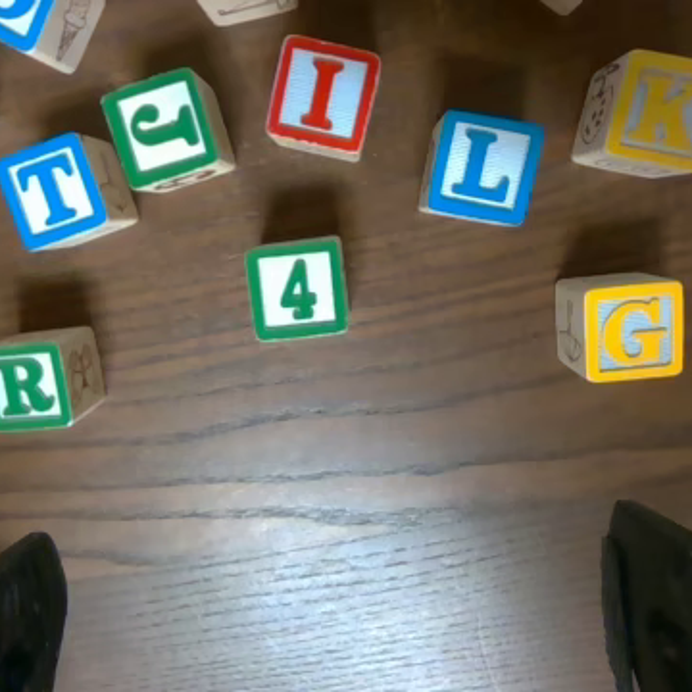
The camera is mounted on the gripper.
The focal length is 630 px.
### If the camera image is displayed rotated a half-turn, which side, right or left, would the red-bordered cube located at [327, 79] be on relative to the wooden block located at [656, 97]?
right

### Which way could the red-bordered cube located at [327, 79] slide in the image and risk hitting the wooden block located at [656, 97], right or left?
right

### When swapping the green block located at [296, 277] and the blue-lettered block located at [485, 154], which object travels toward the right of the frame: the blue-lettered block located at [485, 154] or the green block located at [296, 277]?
the green block

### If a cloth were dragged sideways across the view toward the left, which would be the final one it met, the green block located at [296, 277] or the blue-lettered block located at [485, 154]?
the green block

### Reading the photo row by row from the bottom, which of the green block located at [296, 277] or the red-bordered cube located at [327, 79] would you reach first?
the green block

